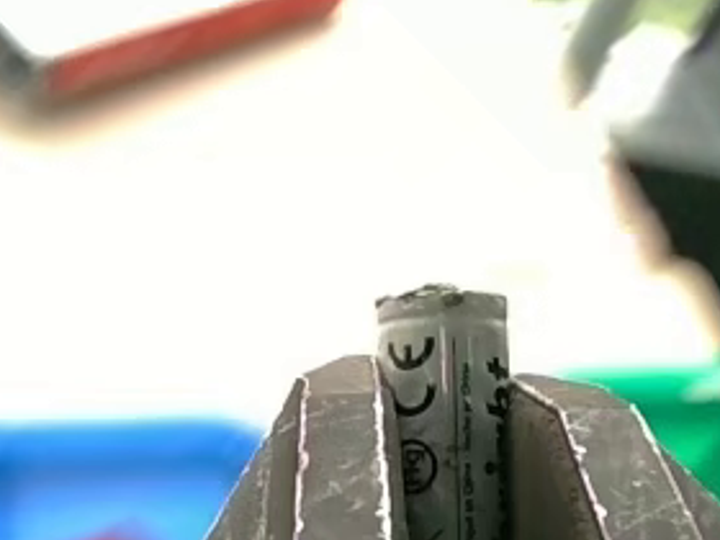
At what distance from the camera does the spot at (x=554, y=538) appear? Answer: 0.073 m.
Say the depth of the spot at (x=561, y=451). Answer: 0.077 m.
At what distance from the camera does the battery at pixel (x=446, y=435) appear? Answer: 0.090 m.
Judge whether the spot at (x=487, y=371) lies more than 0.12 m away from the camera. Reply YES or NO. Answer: NO.
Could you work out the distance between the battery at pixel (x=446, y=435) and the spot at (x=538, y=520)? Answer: 0.014 m.
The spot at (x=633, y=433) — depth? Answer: 0.079 m.
